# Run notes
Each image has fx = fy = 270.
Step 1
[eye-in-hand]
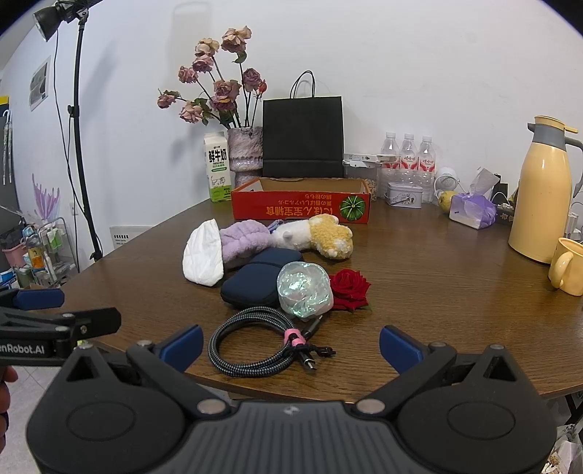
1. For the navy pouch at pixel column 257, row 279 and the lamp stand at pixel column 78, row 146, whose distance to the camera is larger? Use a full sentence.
In terms of distance to the camera, between the navy pouch at pixel column 257, row 279 and the lamp stand at pixel column 78, row 146 the larger belongs to the lamp stand.
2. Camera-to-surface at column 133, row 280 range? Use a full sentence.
From the viewpoint of this photo, the surface at column 133, row 280 is 38.9 centimetres away.
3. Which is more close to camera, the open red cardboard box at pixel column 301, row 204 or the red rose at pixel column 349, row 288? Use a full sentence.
Weighing the open red cardboard box at pixel column 301, row 204 against the red rose at pixel column 349, row 288 for camera distance, the nearer is the red rose.
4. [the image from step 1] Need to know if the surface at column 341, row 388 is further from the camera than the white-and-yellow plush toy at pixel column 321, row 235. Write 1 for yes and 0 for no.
0
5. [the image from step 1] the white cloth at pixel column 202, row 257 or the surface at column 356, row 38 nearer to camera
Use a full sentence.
Of the white cloth at pixel column 202, row 257 and the surface at column 356, row 38, the shallower in depth is the white cloth at pixel column 202, row 257.
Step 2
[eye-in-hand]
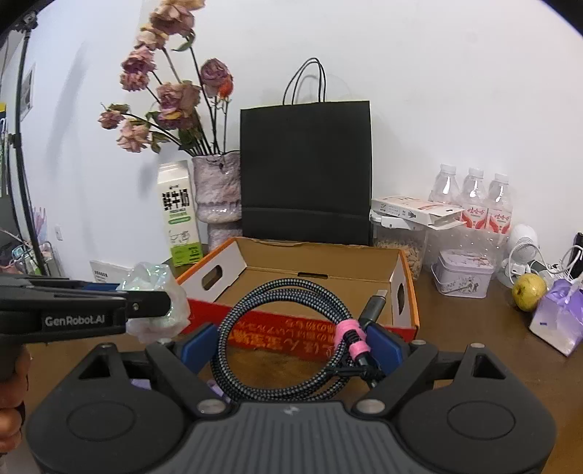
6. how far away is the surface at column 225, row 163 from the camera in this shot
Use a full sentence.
Measured from the camera, the surface at column 225, row 163 is 50.1 centimetres away.
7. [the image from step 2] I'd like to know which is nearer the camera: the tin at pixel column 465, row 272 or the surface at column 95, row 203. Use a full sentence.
In the comparison between the tin at pixel column 465, row 272 and the surface at column 95, row 203, the closer to the camera is the tin at pixel column 465, row 272.
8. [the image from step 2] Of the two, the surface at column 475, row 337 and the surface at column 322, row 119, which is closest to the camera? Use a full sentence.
Between the surface at column 475, row 337 and the surface at column 322, row 119, the one that comes first in depth is the surface at column 475, row 337.
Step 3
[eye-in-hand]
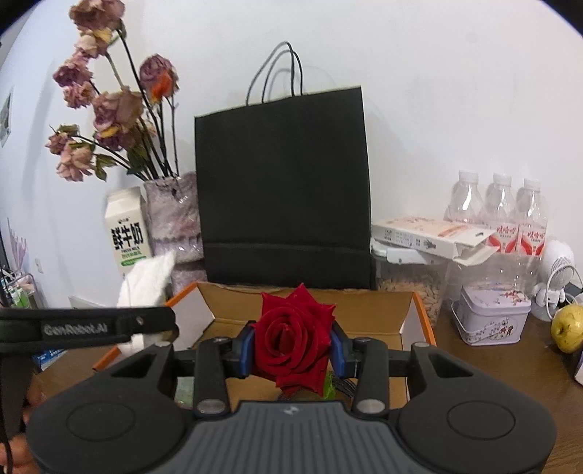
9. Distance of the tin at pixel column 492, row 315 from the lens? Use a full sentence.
The camera sees the tin at pixel column 492, row 315 at a depth of 27.6 centimetres.
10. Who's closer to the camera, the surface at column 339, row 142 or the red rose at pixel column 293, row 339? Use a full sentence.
Of the two, the surface at column 339, row 142 and the red rose at pixel column 293, row 339, the one nearest the camera is the red rose at pixel column 293, row 339.
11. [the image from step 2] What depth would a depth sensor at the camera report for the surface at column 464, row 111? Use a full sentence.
The distance from the camera to the surface at column 464, row 111 is 39.6 centimetres.
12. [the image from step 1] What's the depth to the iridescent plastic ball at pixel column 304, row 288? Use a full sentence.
The iridescent plastic ball at pixel column 304, row 288 lies at roughly 26.6 centimetres from the camera.
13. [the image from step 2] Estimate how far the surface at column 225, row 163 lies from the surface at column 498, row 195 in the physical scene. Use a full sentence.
Measured point to point, the surface at column 498, row 195 and the surface at column 225, row 163 are 55.2 centimetres apart.
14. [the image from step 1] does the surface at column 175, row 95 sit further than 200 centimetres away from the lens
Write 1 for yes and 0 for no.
0
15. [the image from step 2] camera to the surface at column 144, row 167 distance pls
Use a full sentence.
In camera coordinates, the surface at column 144, row 167 has a depth of 71.9 centimetres.
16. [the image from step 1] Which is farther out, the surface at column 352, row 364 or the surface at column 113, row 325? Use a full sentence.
Between the surface at column 352, row 364 and the surface at column 113, row 325, the object deeper in the scene is the surface at column 352, row 364.
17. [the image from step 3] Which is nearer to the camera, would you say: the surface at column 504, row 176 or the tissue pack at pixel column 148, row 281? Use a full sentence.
The nearer to the camera, of the surface at column 504, row 176 and the tissue pack at pixel column 148, row 281, is the tissue pack at pixel column 148, row 281.
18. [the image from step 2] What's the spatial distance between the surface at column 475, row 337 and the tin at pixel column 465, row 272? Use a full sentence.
The tin at pixel column 465, row 272 lies at a distance from the surface at column 475, row 337 of about 12.6 centimetres.
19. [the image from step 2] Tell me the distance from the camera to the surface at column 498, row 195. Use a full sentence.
The surface at column 498, row 195 sits 41.2 centimetres from the camera.
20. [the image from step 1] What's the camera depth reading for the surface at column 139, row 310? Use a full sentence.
The z-distance from the camera to the surface at column 139, row 310 is 31.7 centimetres.
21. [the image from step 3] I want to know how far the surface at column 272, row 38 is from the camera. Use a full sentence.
The distance from the camera to the surface at column 272, row 38 comes out to 35.0 centimetres.
